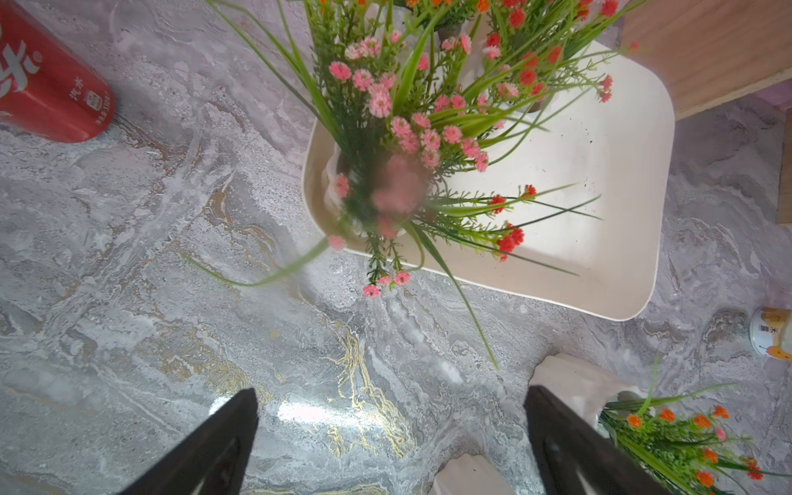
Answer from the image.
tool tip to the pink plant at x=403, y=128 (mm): 107
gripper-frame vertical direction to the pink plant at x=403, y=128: up
